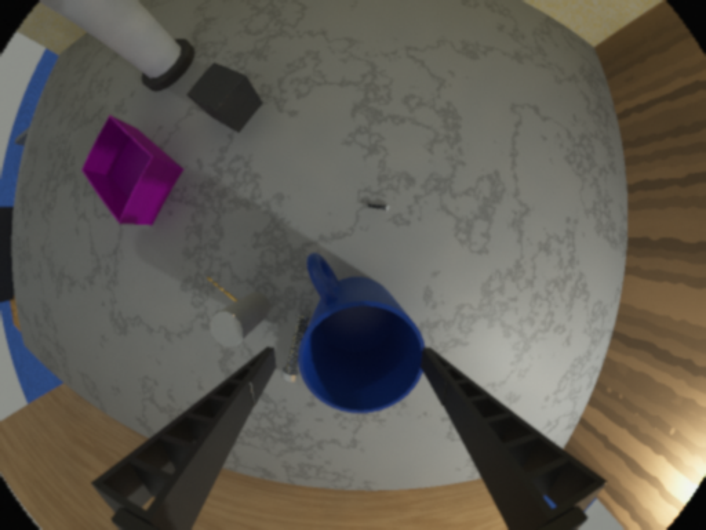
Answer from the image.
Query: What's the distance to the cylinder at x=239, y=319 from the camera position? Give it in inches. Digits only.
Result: 7.2
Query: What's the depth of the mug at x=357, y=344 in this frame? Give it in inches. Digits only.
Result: 10.4
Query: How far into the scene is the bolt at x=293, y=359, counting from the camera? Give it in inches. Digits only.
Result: 10.0
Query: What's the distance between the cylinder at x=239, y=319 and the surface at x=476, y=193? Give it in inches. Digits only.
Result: 10.6
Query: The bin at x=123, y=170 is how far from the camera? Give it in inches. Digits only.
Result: 9.3
